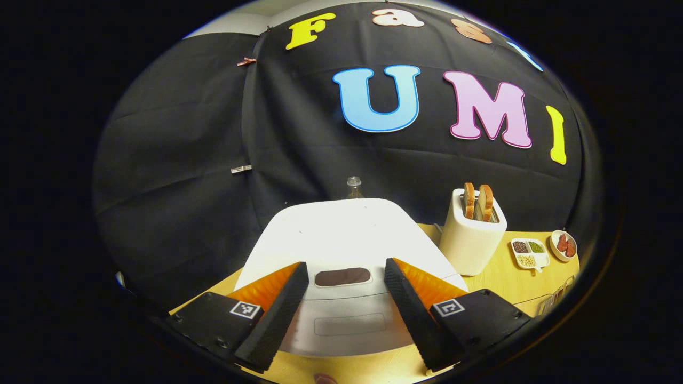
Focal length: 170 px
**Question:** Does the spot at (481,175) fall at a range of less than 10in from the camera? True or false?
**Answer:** False.

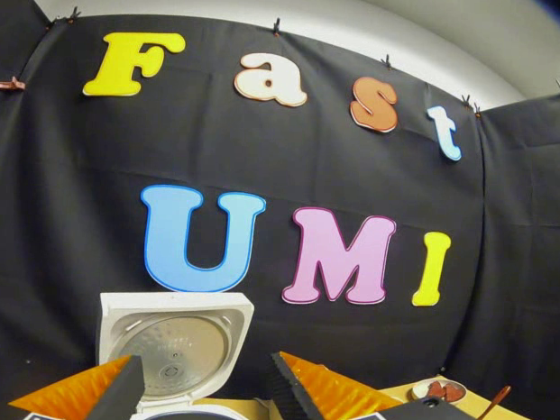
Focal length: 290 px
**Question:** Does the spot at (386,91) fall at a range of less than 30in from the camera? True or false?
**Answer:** False.

